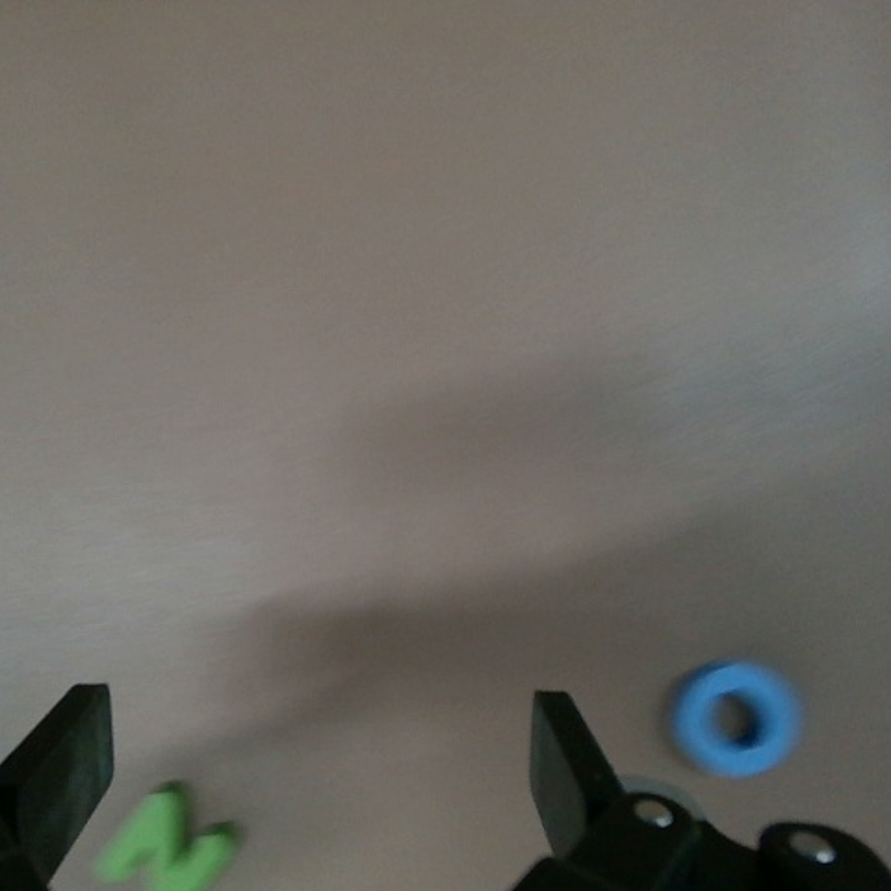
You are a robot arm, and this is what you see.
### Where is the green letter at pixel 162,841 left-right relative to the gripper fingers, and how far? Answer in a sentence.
It's 54 millimetres to the left.

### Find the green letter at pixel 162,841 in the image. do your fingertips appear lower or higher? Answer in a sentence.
In the image, the fingertips appear higher than the green letter at pixel 162,841.

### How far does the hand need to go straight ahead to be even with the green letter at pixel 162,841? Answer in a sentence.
The green letter at pixel 162,841 is 55 millimetres ahead.

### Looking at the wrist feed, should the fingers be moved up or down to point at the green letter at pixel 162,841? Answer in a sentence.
I'd say down.

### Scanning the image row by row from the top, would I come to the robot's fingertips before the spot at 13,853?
Yes.

